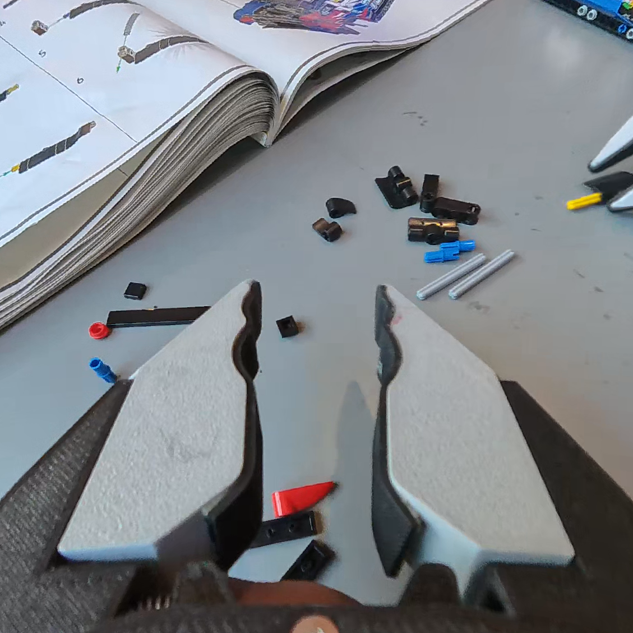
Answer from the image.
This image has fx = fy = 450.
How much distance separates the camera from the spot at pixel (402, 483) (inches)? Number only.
2.8
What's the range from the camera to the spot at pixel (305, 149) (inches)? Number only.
10.6
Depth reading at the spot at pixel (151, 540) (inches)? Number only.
2.5
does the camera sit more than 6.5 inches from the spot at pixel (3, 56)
yep
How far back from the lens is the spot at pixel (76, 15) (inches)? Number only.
10.5
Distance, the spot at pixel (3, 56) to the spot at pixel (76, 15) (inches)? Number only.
2.0
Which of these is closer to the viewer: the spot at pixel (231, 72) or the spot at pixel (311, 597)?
spot at pixel (311, 597)
